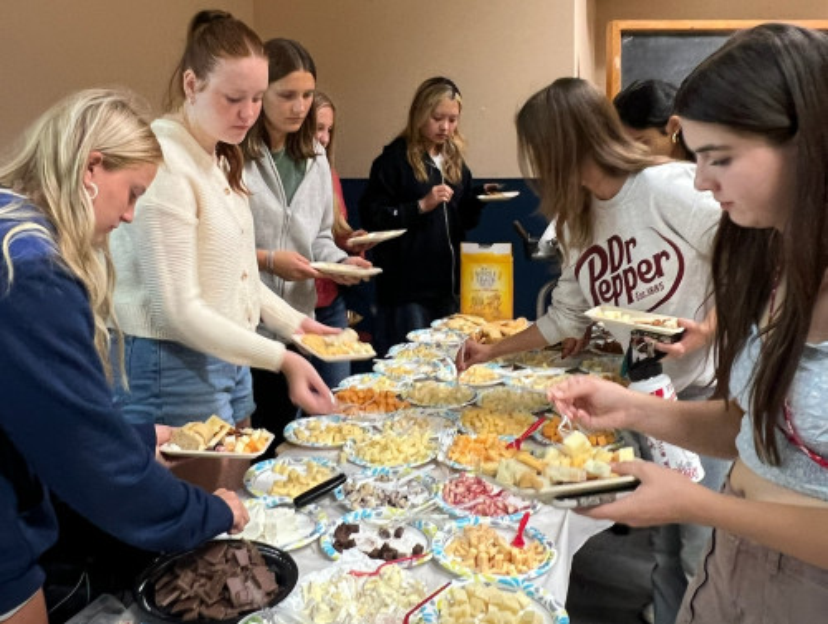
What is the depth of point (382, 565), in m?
1.480
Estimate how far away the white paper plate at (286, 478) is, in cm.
192.4
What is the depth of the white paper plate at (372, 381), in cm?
271.0
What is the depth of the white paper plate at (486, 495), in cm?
173.9
